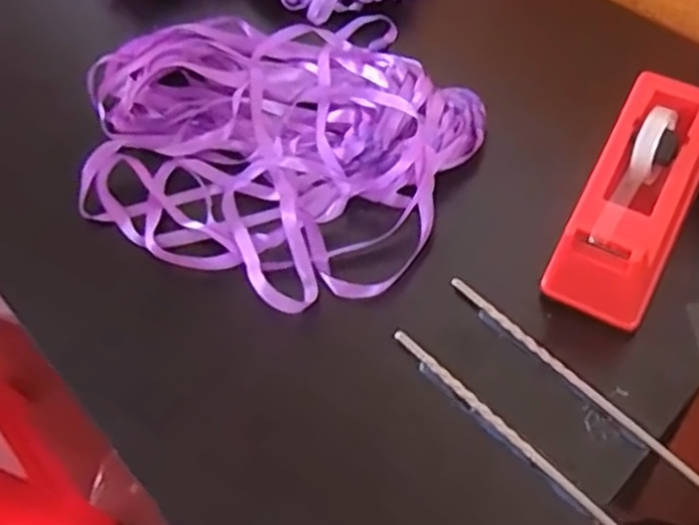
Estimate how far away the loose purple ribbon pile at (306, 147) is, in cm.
53.0
